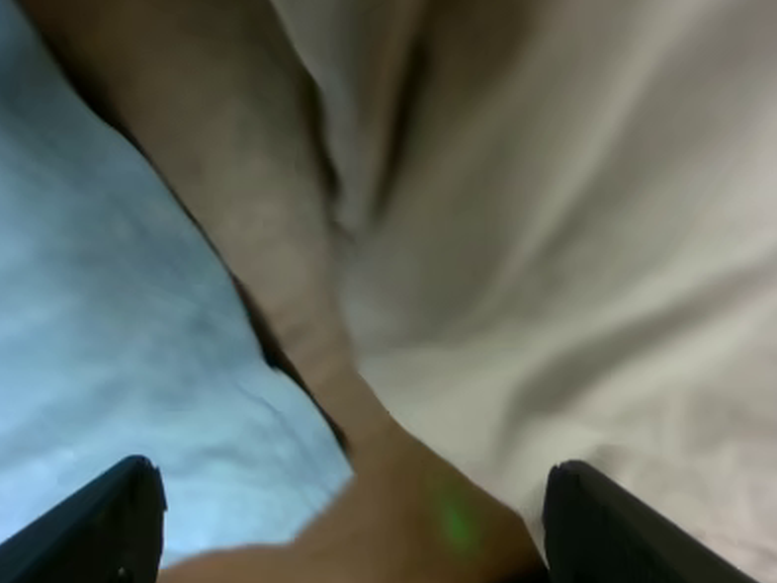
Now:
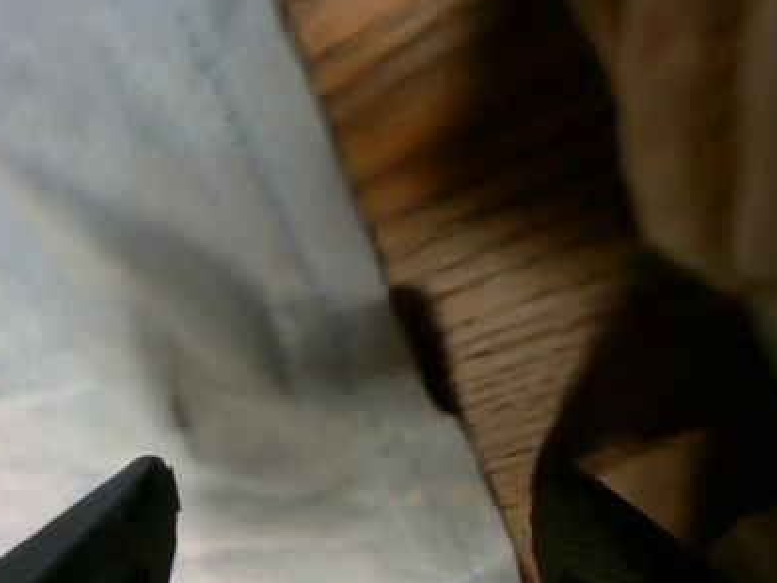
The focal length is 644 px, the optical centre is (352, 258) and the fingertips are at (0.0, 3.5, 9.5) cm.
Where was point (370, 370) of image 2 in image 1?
[34, 84]
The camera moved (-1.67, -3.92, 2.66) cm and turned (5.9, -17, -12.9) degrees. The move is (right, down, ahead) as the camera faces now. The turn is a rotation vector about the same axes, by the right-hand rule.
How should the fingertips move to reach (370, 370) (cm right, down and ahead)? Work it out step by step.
Same point in image 1: (34, 84)
Lens distortion: small
Corrected for the turn = (34, 84) rotated by (-5.9, 17, 12.9) degrees = (284, 126)
Parallax in y = 126 - 370 = -244 px
Pixels from centre = 126 - 258 = -132 px
Depth = (focal length * move down - pixels from centre * move ahead) / parallax = (644 * (-3.92) - (-132) * 2.66) / (-244) = (-2524.48 - (-351.12)) / (-244) = -2173.36 / (-244) = 8.9 cm
Right of the camera = (x - centre x) * depth / focal length = (370 - 352) * 8.9 / 644 = 0.2 cm
Down from the camera = (y - centre y) * depth / focal length = (370 - 258) * 8.9 / 644 = 1.5 cm
Offset = (right, down, depth) - fingertips = (0.2, 1.5, 8.9) - (0.0, 3.5, 9.5) = (0.2, -2.0, -0.6) cm
Would the fingertips close on that exact spot? no
